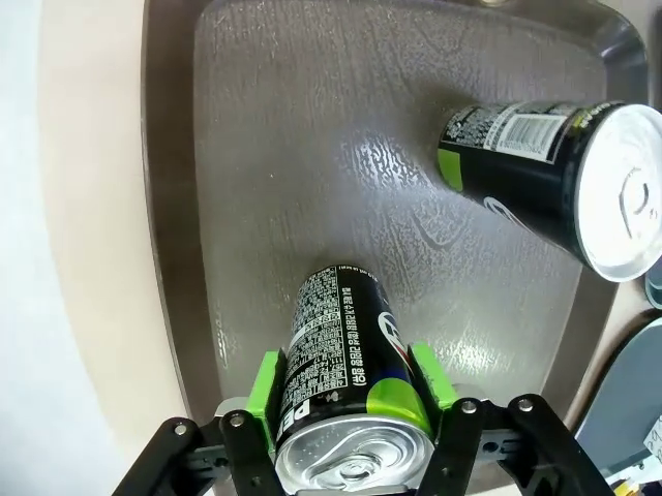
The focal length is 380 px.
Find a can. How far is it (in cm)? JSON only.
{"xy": [355, 431], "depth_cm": 9.4}
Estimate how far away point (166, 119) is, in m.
0.161
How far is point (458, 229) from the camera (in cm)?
20.7
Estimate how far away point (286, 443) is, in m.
0.096
